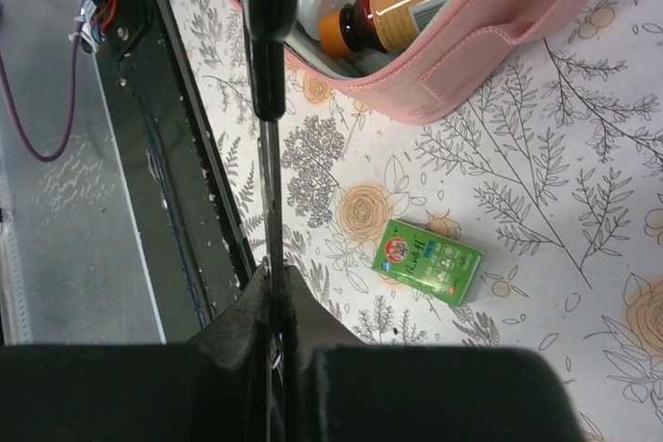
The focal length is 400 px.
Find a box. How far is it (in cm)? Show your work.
Position in the image: (421, 258)
Edges: (381, 241), (472, 280)
Apparent span = sqrt((472 - 381)^2 + (280 - 241)^2) = 99 px
Real span ≈ 5.7 cm
Depth = focal length * real span / apparent span = 400 * 5.7 / 99 = 23.0 cm
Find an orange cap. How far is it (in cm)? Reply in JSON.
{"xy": [337, 50], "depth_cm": 25.6}
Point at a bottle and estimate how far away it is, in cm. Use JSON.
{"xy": [380, 25], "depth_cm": 22.6}
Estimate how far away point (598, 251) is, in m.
0.20
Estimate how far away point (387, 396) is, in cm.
3.0
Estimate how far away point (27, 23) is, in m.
0.66
